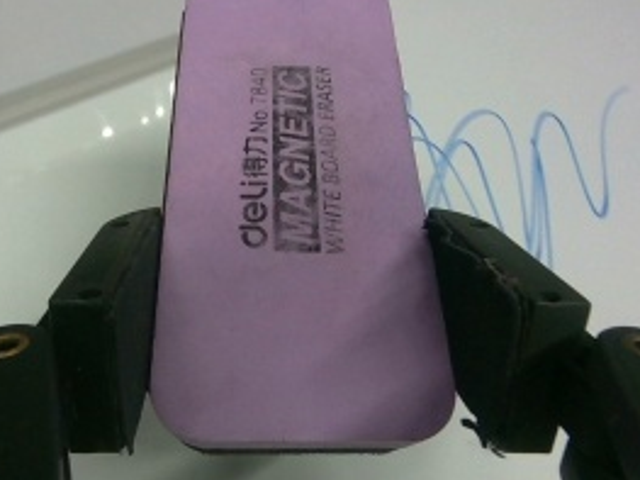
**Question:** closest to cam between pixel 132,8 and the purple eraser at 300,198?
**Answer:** The purple eraser at 300,198

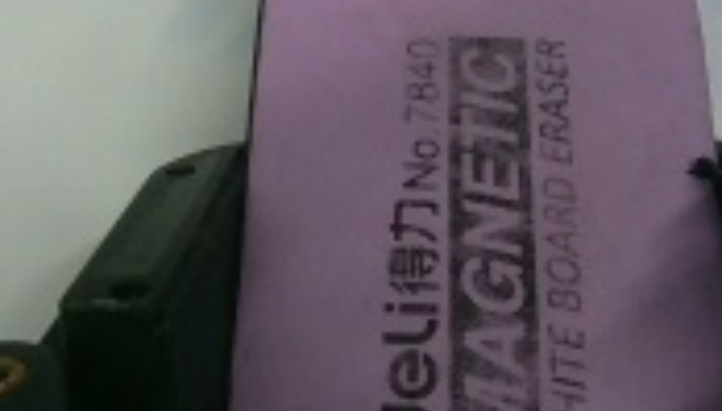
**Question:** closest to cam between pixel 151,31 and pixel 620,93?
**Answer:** Pixel 620,93

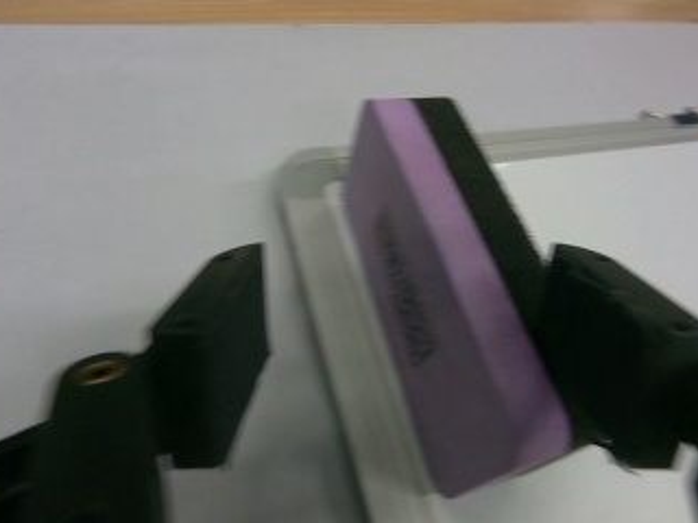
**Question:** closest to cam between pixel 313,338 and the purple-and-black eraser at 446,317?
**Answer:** The purple-and-black eraser at 446,317

